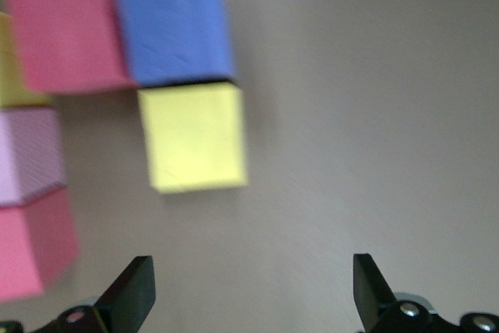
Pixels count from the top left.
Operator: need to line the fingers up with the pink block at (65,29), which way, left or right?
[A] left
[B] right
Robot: A
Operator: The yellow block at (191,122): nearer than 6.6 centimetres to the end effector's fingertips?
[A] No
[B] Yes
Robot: A
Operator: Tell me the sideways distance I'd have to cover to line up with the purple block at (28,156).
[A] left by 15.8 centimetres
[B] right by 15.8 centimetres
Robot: A
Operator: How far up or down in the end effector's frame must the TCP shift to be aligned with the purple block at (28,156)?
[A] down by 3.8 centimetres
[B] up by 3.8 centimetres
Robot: B
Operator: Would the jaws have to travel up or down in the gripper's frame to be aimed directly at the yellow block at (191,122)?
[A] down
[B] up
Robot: B
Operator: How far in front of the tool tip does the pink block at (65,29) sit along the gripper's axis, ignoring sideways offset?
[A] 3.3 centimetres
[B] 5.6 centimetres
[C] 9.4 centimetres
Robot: B
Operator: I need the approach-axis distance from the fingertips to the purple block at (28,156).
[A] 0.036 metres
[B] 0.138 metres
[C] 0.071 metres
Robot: C
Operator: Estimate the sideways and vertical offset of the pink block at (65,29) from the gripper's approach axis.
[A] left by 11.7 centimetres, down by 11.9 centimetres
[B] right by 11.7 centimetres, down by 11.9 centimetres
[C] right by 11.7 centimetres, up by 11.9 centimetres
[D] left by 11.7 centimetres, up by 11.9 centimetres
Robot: D
